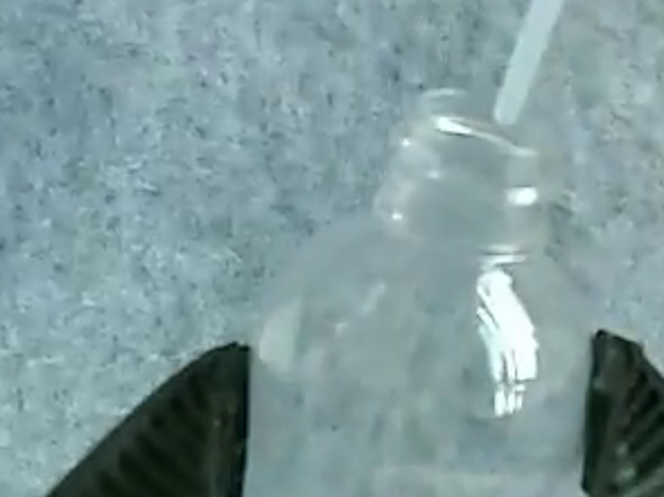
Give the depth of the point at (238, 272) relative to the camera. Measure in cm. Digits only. 22
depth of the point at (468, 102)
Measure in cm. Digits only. 24
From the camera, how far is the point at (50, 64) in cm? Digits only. 23
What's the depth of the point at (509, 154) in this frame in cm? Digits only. 23
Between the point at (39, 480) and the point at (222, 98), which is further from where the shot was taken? point at (222, 98)
